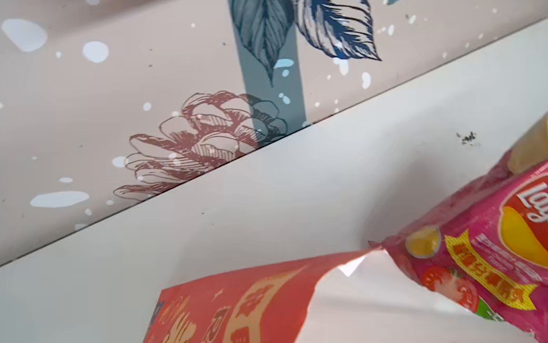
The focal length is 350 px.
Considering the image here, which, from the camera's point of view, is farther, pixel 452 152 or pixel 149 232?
pixel 452 152

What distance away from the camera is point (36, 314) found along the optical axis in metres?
0.422

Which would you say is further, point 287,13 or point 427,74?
point 427,74

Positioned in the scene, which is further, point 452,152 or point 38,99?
point 452,152

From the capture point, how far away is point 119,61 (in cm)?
39.6

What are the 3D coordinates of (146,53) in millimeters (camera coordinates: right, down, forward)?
(-143, -122, 405)

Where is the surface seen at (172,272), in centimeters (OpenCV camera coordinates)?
(-12.7, 12.0, 43.8)

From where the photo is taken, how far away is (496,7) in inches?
24.30

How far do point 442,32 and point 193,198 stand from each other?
47.3 centimetres

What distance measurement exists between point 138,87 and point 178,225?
6.78 inches

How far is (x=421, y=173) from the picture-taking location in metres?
0.493

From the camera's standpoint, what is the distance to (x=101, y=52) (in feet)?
1.258

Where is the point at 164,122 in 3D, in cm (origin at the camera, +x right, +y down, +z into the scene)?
(-14.4, -5.9, 46.8)

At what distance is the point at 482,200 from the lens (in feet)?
1.077

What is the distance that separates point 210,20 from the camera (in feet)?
1.366

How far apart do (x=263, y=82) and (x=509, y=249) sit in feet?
1.128

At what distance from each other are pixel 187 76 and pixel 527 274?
40.2 cm

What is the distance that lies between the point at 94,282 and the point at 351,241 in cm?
32.8

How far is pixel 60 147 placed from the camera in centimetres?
42.4

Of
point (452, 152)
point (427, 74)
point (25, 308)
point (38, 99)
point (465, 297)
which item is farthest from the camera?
point (427, 74)

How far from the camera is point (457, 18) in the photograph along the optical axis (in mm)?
594

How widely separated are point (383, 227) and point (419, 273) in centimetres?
9.9

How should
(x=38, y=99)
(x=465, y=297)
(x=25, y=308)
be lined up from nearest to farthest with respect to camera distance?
(x=465, y=297), (x=38, y=99), (x=25, y=308)
